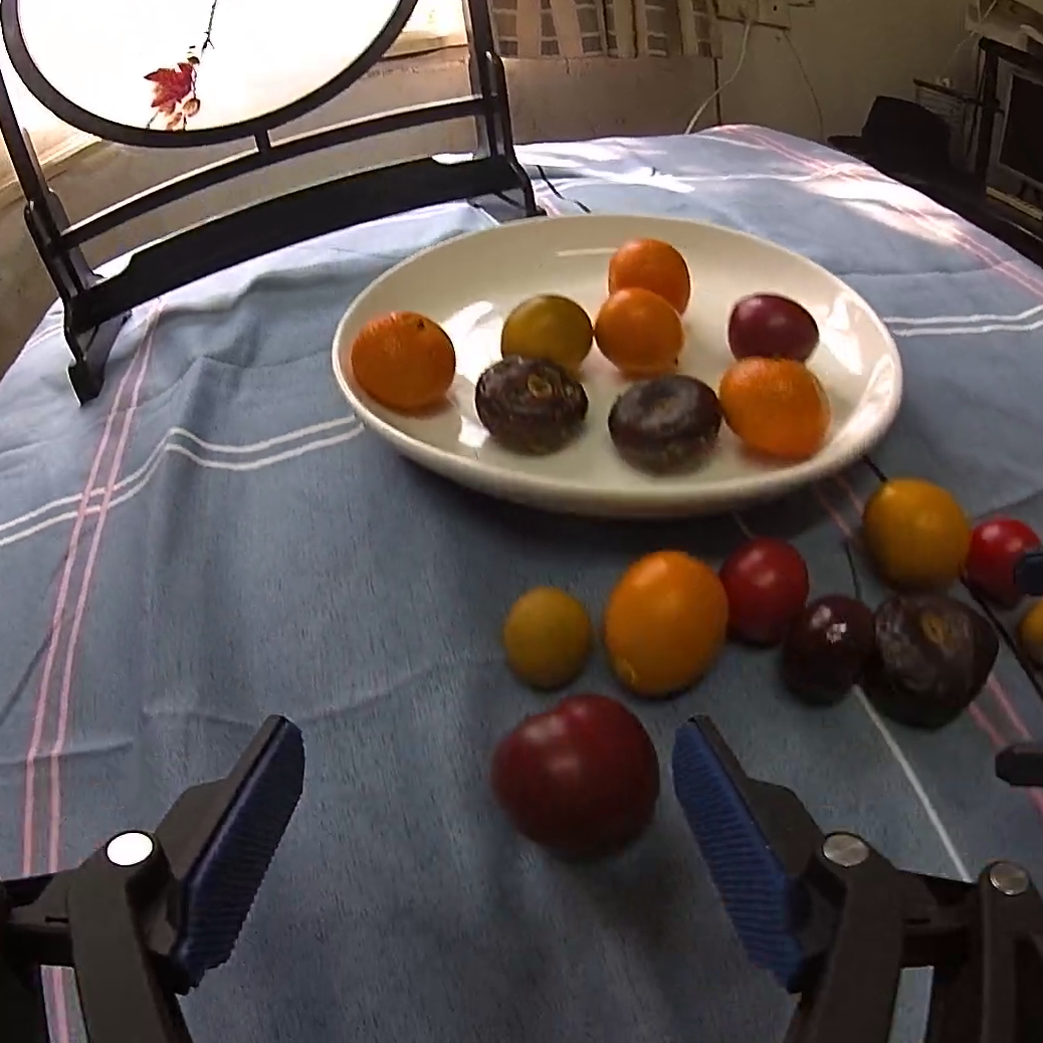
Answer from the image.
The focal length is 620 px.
### Which one is more in the foreground, the plate located at (464,282) or the small yellow fruit located at (548,636)?
The small yellow fruit

